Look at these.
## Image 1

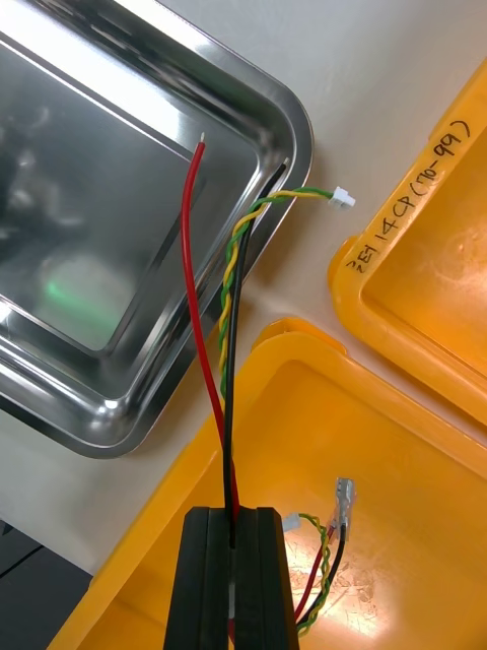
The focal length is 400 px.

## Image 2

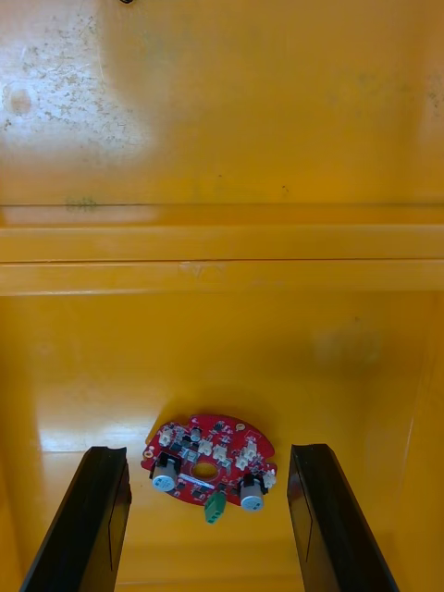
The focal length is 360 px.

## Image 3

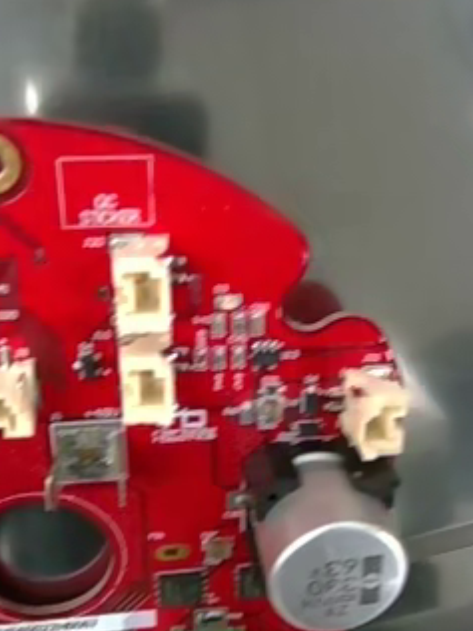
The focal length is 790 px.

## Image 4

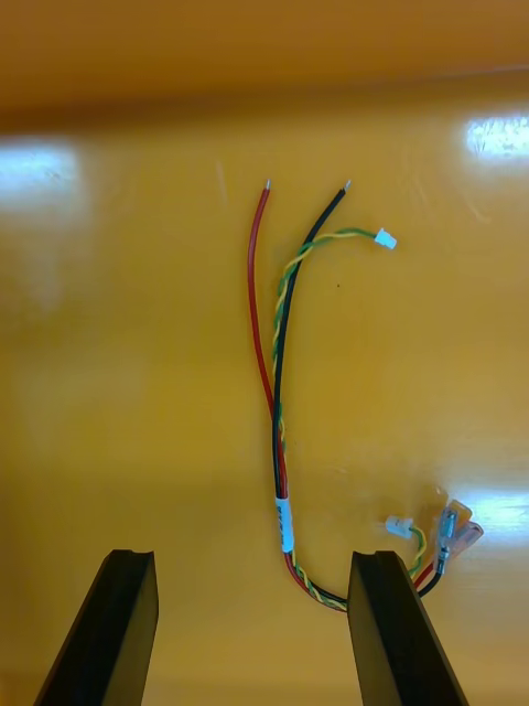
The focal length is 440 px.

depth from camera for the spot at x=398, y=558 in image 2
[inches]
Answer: 11.6
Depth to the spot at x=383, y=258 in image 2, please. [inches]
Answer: 6.3
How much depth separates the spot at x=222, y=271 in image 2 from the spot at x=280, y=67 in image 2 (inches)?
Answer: 1.4
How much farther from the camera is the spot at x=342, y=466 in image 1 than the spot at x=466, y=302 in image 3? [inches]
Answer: 7.0
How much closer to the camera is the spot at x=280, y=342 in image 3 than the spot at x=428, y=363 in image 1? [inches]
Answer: 4.2
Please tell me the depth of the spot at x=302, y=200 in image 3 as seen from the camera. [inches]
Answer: 4.0
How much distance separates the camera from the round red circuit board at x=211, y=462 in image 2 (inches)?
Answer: 9.9
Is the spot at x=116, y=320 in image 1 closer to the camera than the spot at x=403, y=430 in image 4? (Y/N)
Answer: N
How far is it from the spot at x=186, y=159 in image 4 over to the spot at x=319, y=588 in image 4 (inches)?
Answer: 6.3
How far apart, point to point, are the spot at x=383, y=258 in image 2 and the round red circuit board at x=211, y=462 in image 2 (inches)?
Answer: 7.1
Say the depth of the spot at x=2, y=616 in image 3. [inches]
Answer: 3.9
